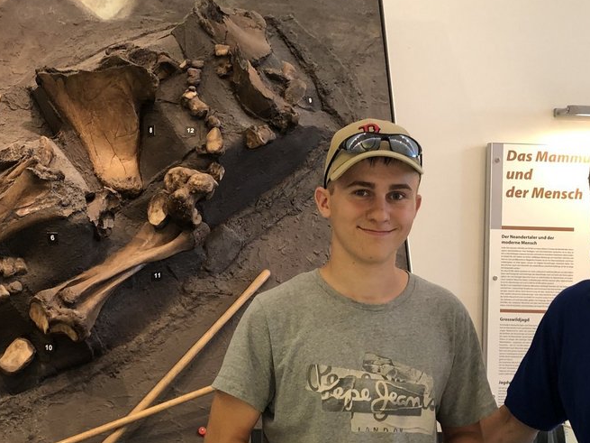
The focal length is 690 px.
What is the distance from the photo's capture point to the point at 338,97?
362 cm

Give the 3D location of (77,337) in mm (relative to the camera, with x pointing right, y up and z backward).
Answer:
(-937, -501, -2868)

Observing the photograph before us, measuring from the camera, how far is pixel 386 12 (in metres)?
3.84

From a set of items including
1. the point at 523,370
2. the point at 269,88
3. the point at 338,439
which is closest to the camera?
the point at 338,439

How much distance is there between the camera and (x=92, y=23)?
3.49 m

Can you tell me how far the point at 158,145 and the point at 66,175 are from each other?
0.51m

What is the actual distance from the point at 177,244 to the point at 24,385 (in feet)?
3.08

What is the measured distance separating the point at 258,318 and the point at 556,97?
2962 mm

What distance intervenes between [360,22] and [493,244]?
4.34 feet

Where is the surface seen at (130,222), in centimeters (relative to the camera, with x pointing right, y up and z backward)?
(-79, 0, -323)

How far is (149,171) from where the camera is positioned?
3296 millimetres

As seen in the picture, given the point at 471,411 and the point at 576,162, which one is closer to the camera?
the point at 471,411

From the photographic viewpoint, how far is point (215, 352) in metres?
3.16

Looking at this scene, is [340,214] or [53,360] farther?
[53,360]

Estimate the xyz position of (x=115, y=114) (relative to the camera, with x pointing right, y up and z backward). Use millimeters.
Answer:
(-860, 513, -3269)

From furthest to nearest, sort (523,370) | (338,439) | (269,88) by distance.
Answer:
(269,88)
(523,370)
(338,439)

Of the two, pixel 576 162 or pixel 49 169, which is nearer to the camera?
pixel 49 169

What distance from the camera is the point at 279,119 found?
342 centimetres

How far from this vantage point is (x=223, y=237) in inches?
130

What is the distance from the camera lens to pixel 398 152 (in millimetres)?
1476

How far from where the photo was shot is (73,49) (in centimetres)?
342

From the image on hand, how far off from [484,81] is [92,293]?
2.30 m

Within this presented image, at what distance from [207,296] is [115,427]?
0.74m
